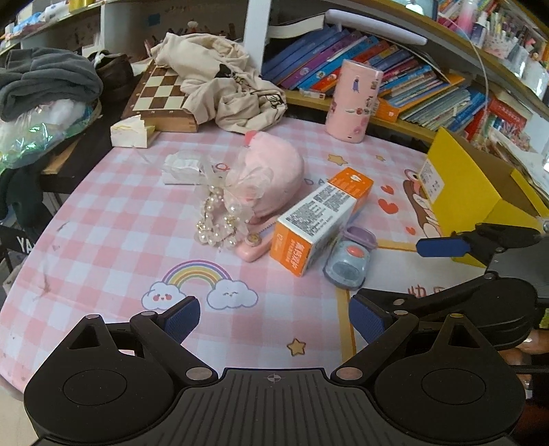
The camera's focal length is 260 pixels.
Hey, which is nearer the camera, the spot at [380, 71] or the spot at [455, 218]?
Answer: The spot at [455, 218]
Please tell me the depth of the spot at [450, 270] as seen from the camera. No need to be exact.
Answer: Approximately 0.29 m
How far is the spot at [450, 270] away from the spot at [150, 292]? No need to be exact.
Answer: Approximately 0.36 m
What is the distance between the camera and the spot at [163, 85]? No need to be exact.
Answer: Approximately 0.39 m
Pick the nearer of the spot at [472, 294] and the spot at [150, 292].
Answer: The spot at [472, 294]
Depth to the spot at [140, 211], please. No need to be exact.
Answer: Approximately 0.28 m
